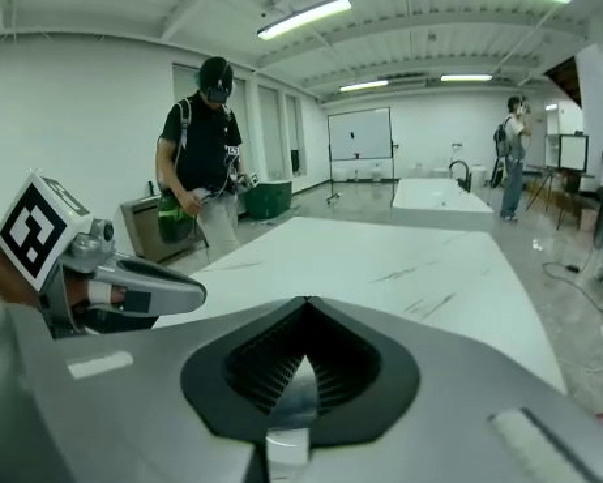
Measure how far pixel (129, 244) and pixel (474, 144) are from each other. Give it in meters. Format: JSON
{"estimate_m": 7.1}
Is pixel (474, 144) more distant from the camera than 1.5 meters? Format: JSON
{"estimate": true}
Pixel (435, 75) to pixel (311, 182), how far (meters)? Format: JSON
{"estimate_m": 4.2}
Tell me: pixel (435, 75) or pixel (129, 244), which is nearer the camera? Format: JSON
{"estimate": "pixel (129, 244)"}
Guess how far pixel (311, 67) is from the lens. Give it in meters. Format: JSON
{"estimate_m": 3.1}
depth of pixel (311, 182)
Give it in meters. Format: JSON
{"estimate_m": 5.1}
